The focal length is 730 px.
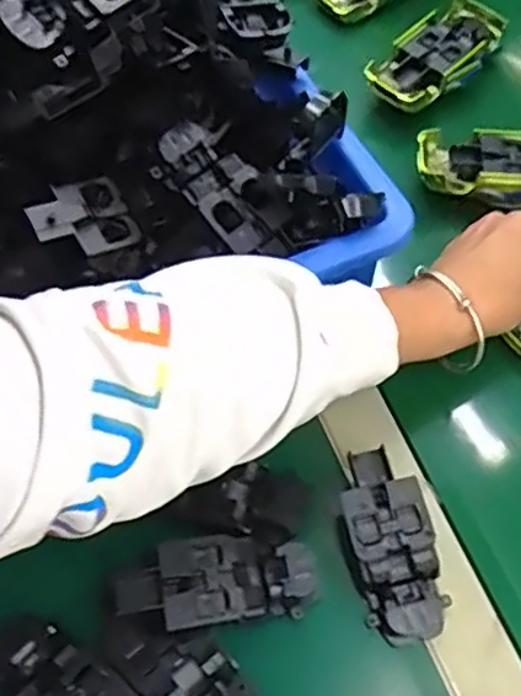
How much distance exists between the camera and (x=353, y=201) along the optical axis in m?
0.40

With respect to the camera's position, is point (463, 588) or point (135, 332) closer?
point (135, 332)

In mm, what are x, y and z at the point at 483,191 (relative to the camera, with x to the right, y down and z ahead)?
(157, -109, 506)

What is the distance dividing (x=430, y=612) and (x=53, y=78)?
340mm

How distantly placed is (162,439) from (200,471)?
0.04 m

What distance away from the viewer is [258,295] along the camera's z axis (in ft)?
1.07

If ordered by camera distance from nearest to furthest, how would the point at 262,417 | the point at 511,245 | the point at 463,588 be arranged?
the point at 262,417, the point at 463,588, the point at 511,245

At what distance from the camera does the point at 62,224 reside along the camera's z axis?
0.41 metres

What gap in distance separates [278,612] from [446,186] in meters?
0.31

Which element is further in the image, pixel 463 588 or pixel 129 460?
pixel 463 588

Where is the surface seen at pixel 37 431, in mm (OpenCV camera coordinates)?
(-78, 30, 264)

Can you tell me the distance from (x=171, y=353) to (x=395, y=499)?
157 millimetres

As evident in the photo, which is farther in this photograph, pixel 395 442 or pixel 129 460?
pixel 395 442

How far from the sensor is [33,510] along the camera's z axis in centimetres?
26.8

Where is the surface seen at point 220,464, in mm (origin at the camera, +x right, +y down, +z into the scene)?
(-18, 54, 331)

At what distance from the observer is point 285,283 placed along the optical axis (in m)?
0.34

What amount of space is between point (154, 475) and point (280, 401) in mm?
65

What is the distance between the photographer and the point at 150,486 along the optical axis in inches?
12.18

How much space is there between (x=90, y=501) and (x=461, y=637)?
8.10 inches

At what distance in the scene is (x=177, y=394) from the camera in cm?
29.4

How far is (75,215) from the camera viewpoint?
0.42 metres

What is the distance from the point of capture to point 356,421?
15.64 inches

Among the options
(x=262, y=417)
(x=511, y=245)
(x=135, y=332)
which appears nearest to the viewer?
(x=135, y=332)
